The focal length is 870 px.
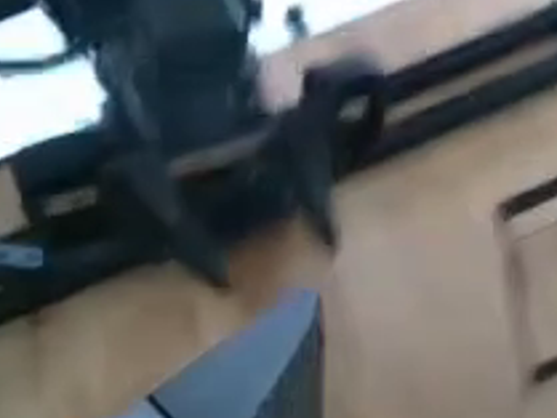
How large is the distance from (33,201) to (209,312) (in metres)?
0.176

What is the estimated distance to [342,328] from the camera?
599 millimetres

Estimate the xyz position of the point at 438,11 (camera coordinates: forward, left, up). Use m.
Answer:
(0.754, -0.145, 0.177)

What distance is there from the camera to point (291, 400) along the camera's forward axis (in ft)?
0.272

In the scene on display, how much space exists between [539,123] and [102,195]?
342mm

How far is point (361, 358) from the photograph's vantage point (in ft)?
1.904

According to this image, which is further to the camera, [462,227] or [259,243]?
[259,243]

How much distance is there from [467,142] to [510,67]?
8.0cm

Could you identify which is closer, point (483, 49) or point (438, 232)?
point (438, 232)

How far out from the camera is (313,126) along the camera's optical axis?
1.478 feet

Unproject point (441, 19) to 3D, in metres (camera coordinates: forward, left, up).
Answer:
(0.748, -0.146, 0.168)

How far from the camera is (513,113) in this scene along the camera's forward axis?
0.668 metres

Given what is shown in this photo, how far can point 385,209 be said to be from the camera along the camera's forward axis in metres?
0.650

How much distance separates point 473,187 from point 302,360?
1.869ft

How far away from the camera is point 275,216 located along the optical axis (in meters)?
0.671

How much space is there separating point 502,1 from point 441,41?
69 millimetres

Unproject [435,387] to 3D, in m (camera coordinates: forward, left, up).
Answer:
(0.551, -0.103, -0.115)

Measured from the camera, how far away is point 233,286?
65.1 cm

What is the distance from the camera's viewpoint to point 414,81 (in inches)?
27.53

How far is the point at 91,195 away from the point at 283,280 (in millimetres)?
176
